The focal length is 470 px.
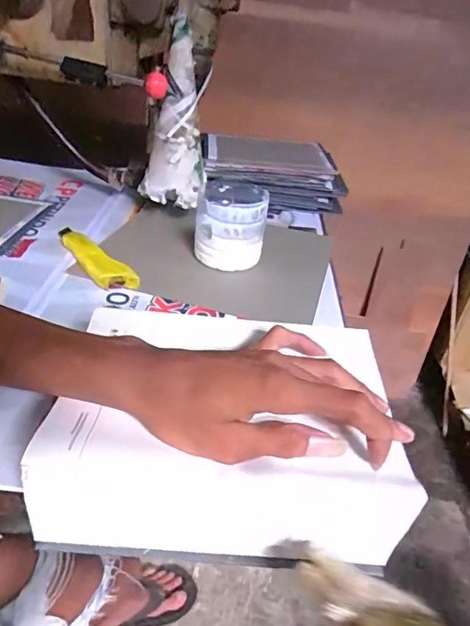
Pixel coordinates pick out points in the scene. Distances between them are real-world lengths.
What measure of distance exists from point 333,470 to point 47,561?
39.5 centimetres

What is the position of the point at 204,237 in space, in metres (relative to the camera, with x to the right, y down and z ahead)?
(-0.038, -0.092, 0.575)

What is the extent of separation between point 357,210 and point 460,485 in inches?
34.33

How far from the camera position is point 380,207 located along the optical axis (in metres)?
1.482

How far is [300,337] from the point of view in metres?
0.342

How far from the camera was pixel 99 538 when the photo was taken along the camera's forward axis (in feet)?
0.942

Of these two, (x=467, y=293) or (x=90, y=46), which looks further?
(x=467, y=293)

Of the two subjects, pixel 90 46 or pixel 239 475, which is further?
pixel 90 46

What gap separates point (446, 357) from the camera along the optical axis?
5.276 ft

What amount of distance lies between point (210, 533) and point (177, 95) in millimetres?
498

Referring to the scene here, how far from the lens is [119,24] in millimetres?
562

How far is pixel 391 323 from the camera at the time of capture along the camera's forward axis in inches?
64.61

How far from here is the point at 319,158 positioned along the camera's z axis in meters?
0.800

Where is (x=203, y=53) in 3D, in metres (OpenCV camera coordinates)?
(-0.039, -0.323, 0.587)

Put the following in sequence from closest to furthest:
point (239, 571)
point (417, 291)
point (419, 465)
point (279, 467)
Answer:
point (279, 467) < point (239, 571) < point (419, 465) < point (417, 291)

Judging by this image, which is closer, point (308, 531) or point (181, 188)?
point (308, 531)

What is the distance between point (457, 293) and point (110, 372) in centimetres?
150.5

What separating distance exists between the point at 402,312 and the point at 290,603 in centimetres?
97.0

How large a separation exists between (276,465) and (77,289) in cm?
34.6

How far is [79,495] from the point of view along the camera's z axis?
0.885ft

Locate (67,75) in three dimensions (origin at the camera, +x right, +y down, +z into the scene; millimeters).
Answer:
(-200, -283, 561)

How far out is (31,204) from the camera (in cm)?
67.4

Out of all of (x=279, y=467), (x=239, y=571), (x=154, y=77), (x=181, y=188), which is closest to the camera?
(x=279, y=467)
